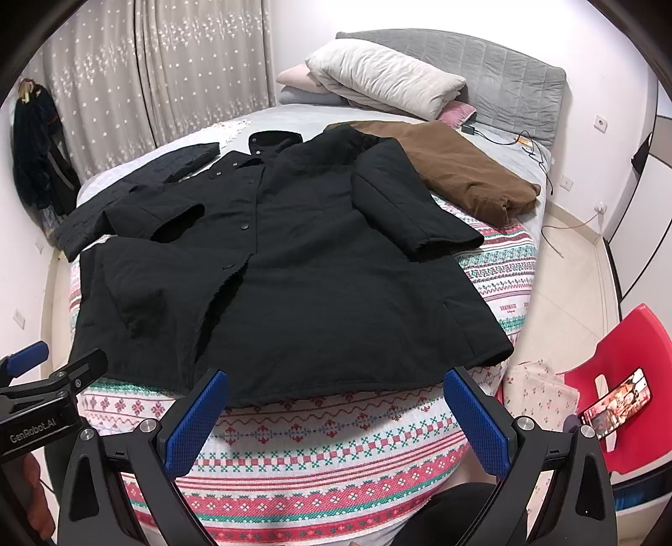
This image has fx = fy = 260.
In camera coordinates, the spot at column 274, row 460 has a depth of 0.197 m.
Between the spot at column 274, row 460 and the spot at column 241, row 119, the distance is 1.729 m.
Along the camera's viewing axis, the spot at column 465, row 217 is 0.480 m out.
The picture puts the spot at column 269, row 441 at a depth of 0.209 m.
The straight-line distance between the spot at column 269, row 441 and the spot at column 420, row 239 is 0.308 m.
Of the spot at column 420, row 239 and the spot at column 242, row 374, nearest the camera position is the spot at column 242, row 374.
